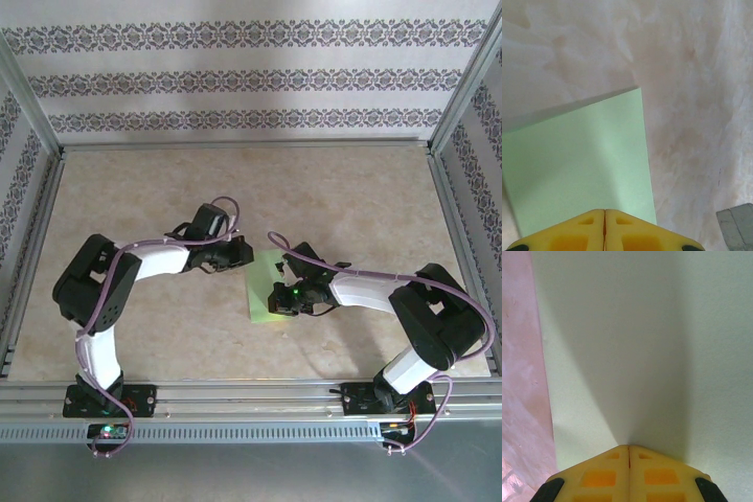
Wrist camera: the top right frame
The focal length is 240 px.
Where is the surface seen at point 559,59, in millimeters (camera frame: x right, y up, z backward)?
(-32, 32, -112)

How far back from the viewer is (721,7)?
250 millimetres

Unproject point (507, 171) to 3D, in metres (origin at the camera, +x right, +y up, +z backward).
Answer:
(-0.051, -0.020, -0.095)

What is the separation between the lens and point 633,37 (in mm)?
151

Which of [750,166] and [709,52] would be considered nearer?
[709,52]

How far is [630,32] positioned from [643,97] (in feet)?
0.136

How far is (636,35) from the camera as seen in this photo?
0.154 m

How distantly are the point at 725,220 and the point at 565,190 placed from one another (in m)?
0.097

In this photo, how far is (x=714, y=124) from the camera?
0.847 ft

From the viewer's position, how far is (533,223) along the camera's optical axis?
10.6cm

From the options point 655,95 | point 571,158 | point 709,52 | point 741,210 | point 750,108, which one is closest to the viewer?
point 571,158

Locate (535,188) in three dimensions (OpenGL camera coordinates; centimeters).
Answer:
(-4.3, -2.9, -10.5)

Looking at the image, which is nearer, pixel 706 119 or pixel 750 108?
pixel 706 119

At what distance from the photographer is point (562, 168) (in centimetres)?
11.6

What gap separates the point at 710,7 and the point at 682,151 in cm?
13.7

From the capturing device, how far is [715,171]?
0.271 metres

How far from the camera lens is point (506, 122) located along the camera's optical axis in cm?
9.4

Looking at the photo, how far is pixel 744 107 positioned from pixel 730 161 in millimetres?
80

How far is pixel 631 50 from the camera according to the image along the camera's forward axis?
0.495 ft

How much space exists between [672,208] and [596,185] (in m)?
0.096

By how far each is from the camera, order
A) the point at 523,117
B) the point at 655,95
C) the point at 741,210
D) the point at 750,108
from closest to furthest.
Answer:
the point at 523,117 → the point at 741,210 → the point at 655,95 → the point at 750,108

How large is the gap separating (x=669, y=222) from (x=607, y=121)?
4.59 inches
